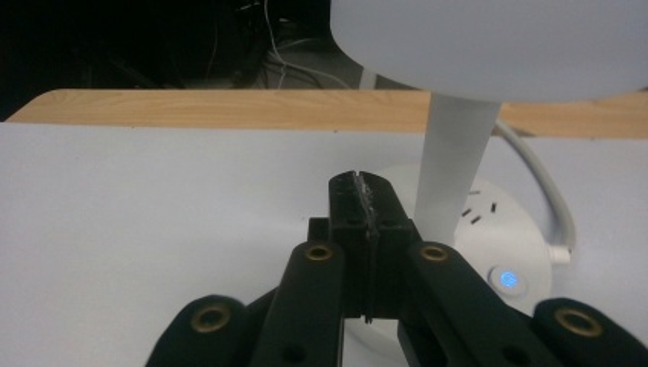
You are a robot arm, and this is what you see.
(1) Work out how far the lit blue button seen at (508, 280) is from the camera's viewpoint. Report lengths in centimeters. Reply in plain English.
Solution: Depth: 15.6 centimeters.
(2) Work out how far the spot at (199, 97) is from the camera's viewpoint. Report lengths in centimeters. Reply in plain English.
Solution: Depth: 38.7 centimeters.
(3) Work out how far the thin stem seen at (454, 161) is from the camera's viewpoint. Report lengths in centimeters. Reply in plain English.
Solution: Depth: 12.6 centimeters.
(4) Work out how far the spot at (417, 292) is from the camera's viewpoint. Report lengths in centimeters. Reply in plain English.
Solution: Depth: 6.6 centimeters.
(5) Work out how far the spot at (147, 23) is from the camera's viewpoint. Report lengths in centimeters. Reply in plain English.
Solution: Depth: 119.4 centimeters.
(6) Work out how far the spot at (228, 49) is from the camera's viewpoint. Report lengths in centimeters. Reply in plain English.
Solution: Depth: 136.5 centimeters.
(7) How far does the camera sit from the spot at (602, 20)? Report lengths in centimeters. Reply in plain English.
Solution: That's 6.0 centimeters.
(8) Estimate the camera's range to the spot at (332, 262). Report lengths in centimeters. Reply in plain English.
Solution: Around 6.9 centimeters.
